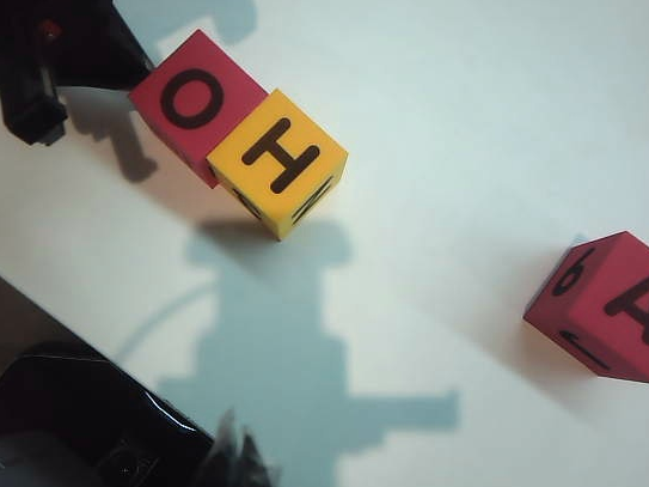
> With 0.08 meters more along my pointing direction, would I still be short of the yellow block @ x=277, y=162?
Yep
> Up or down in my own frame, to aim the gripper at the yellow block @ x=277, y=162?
Down
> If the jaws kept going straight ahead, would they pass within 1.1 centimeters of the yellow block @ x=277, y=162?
Nope
